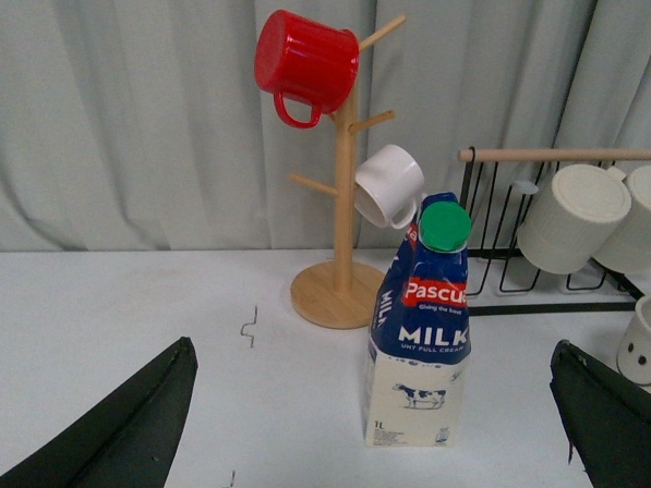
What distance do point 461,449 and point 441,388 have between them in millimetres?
90

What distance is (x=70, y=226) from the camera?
605 mm

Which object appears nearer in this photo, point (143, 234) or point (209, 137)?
point (209, 137)

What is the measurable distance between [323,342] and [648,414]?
40.9 centimetres

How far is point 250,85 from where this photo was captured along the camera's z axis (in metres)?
0.49

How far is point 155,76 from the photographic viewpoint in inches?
18.64

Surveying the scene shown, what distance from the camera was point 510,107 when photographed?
514 mm

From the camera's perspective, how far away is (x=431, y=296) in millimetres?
271

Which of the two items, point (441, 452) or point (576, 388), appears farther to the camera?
point (441, 452)

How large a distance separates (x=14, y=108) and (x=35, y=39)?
0.302 feet

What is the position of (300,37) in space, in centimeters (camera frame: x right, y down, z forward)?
(-2.0, -16.6, 35.2)

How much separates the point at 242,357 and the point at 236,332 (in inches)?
1.60

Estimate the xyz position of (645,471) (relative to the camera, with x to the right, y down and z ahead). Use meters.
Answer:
(0.055, 0.039, 0.074)

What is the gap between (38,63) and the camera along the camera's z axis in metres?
0.47

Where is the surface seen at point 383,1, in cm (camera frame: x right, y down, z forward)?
(5.8, -24.3, 43.8)

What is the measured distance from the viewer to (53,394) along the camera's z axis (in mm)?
411

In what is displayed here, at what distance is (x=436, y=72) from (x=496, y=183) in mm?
161

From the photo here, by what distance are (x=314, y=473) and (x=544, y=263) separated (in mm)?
329

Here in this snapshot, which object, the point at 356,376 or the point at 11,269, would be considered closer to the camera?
the point at 356,376

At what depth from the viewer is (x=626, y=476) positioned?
0.254ft

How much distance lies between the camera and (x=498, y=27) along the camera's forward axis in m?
0.47

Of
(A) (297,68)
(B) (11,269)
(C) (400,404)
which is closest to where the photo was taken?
(C) (400,404)

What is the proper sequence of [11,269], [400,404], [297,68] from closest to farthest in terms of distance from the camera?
[400,404]
[297,68]
[11,269]
